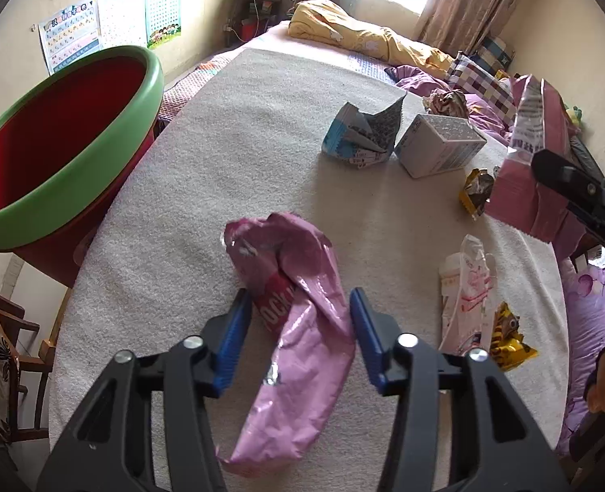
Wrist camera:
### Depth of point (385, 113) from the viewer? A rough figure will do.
The camera is 17 cm from point (385, 113).

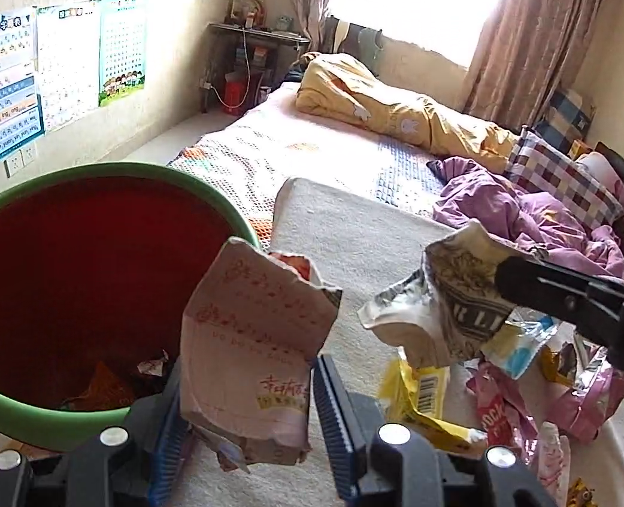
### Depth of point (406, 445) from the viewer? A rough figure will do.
The camera is 7 cm from point (406, 445).

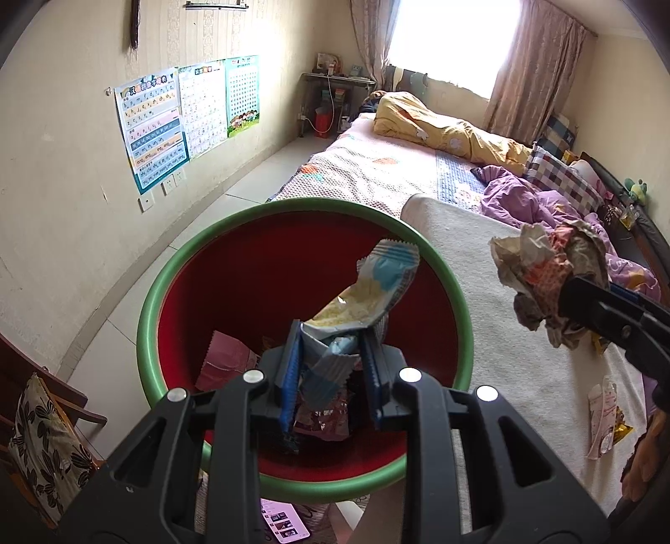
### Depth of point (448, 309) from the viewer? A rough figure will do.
The camera is 19 cm from point (448, 309).

